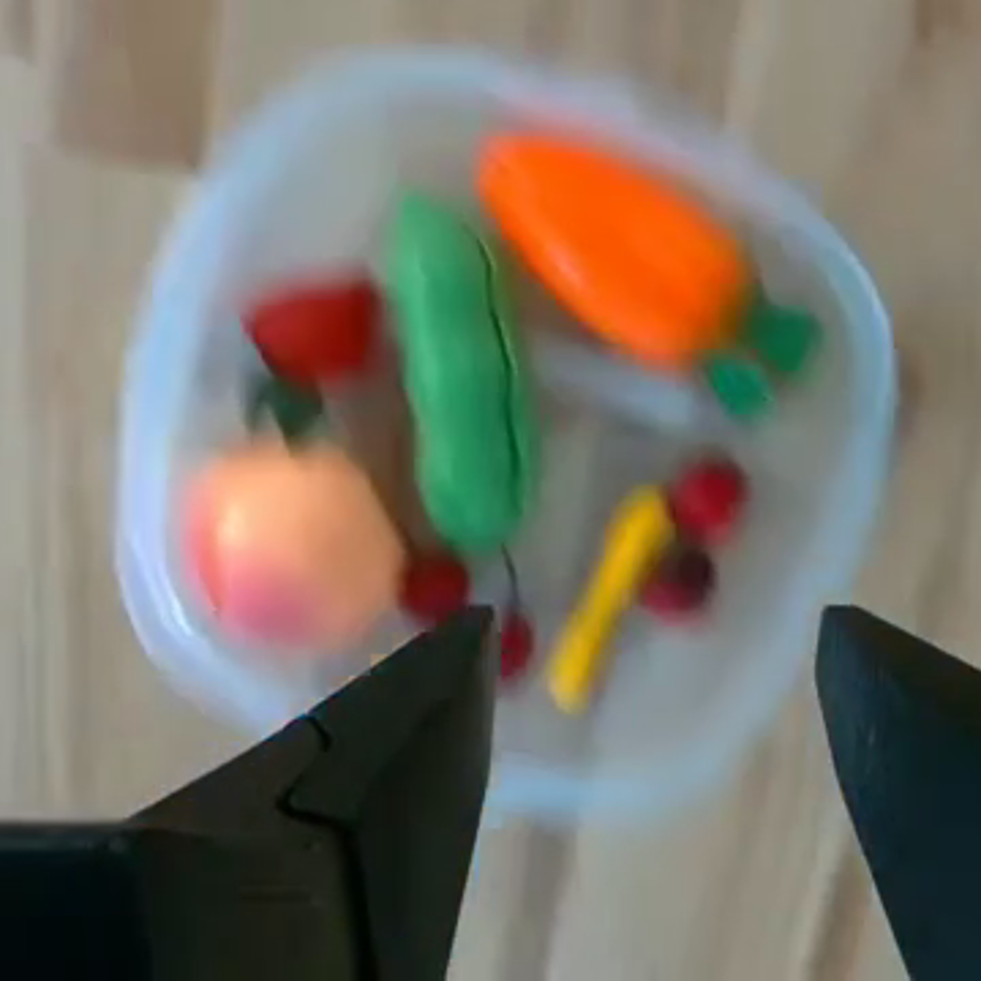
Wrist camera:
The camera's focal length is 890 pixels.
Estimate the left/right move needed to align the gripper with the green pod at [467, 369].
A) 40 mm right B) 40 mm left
B
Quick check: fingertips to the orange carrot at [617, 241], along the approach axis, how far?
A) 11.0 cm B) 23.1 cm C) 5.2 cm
A
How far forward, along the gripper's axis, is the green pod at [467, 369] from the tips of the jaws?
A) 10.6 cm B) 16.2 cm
A
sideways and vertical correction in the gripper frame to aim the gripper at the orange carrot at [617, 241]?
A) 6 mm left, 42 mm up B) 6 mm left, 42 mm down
A
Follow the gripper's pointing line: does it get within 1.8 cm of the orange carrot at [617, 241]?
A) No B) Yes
A
